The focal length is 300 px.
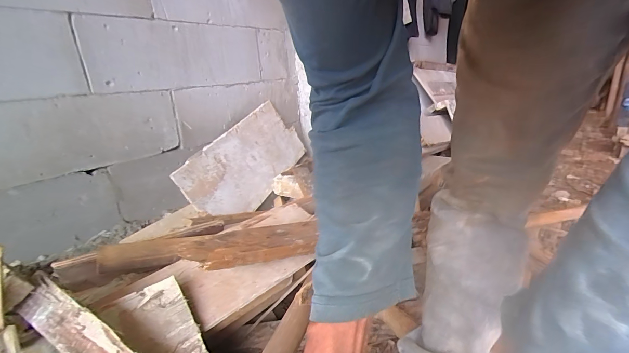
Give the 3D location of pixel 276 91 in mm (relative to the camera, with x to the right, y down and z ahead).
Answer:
(-171, -380, 1347)

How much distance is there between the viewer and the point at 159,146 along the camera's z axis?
0.990 m

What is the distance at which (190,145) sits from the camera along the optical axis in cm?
107.0

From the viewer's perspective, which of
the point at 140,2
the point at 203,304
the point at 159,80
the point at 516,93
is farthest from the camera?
the point at 159,80

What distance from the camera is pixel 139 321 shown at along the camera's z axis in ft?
1.540

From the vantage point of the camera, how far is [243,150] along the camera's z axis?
115.0cm

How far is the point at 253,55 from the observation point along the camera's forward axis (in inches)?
48.24

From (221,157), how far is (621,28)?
1002mm

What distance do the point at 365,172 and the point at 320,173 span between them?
40mm

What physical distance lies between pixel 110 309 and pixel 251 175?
73.5 cm

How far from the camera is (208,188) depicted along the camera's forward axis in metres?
1.008

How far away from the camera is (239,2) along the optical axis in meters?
1.131

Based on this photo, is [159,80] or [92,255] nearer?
[92,255]

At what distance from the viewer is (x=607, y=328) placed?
0.514 feet

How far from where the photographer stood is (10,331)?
0.375 meters

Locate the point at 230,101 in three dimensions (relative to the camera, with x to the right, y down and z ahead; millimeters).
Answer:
(-325, -291, 1169)

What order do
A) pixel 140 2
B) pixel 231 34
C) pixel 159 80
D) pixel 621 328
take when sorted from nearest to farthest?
1. pixel 621 328
2. pixel 140 2
3. pixel 159 80
4. pixel 231 34

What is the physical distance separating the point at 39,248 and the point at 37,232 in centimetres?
7.6

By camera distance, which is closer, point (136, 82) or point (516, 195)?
point (516, 195)

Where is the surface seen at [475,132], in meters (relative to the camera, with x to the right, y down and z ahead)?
(0.188, -0.051, 0.352)

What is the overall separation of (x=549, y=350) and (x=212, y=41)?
1178 mm

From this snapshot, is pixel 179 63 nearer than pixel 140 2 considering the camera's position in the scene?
No

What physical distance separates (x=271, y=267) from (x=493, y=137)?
1.475ft
